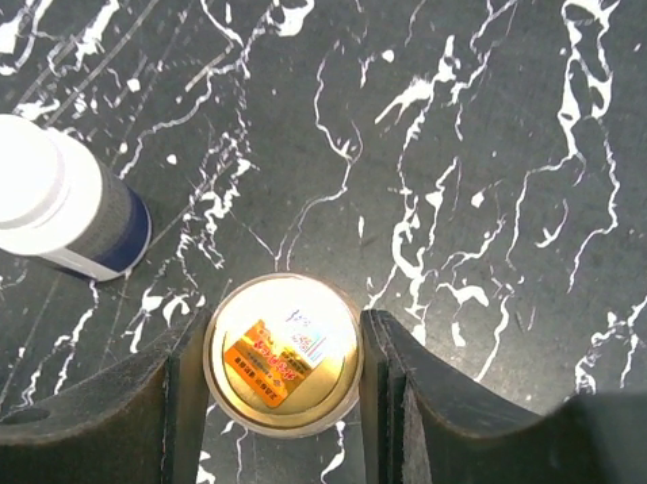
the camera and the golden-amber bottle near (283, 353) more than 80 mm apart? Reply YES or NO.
YES

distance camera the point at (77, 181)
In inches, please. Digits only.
7.7

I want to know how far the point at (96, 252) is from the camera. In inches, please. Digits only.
8.7

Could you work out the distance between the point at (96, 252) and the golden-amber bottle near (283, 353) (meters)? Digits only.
0.127

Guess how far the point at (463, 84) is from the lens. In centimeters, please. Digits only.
28.0

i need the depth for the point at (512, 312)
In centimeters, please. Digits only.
25.0

